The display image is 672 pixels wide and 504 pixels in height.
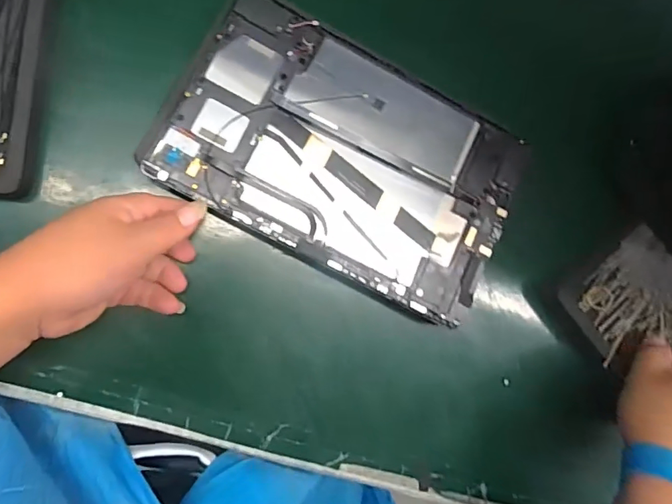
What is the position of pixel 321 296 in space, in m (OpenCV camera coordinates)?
(-0.012, 0.031, 0.353)

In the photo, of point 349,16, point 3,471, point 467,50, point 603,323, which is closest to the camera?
point 3,471

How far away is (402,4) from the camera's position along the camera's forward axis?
18.35 inches

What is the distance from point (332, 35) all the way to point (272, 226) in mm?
144

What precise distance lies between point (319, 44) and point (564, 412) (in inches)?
12.83

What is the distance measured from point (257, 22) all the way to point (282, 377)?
9.82 inches

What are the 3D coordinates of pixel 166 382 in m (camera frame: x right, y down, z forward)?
(-0.116, 0.087, 0.323)

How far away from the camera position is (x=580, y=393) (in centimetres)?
38.9

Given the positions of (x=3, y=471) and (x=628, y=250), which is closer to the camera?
(x=3, y=471)

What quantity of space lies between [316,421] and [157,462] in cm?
10.9

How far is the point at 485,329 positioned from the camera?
38.7 cm

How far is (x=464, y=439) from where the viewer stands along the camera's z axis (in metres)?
0.38

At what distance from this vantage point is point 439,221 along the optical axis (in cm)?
34.9

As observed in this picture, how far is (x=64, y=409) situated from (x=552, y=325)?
1.158 ft

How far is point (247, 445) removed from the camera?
0.33 metres

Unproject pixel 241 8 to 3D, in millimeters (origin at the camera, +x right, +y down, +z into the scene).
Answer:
(-66, -169, 310)

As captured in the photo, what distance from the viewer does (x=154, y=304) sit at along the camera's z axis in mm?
301

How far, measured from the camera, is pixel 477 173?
1.156 ft

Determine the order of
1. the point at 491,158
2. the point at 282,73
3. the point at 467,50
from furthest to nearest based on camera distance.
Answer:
the point at 467,50
the point at 491,158
the point at 282,73

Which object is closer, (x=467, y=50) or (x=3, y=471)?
(x=3, y=471)

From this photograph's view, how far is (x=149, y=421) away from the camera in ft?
1.04

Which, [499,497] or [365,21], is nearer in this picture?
[499,497]

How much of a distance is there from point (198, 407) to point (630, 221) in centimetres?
35.3
